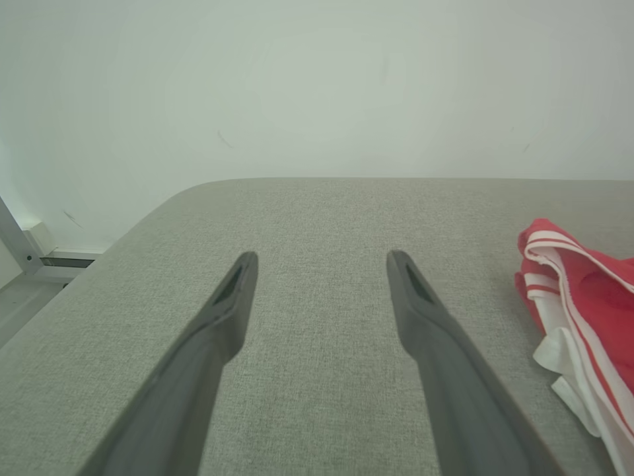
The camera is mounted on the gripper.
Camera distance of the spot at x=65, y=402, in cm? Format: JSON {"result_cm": 20.4}
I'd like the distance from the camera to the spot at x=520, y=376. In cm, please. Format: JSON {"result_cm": 19.5}
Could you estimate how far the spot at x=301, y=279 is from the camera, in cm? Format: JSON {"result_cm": 28.2}
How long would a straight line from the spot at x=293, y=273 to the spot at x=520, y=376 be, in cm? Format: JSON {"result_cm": 18.6}
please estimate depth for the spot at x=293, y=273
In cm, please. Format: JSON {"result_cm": 29.1}
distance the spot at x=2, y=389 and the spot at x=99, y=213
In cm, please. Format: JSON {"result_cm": 70.7}
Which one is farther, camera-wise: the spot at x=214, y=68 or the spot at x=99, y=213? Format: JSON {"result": "spot at x=99, y=213"}
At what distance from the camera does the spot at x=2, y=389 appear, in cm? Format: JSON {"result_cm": 21.9}
